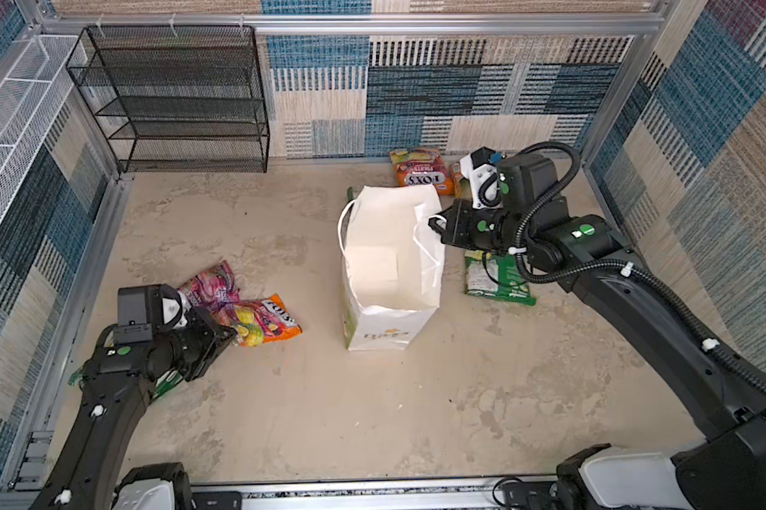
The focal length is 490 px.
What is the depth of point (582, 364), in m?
0.910
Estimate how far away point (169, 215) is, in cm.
113.9
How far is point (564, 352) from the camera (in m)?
0.922
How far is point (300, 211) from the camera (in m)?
1.139
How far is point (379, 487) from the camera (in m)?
0.784
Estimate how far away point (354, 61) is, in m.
1.076
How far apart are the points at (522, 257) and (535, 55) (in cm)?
67.1
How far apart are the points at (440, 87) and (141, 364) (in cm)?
86.8
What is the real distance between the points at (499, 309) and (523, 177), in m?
0.463
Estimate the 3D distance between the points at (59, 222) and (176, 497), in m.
0.631
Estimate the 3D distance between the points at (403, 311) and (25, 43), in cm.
81.9
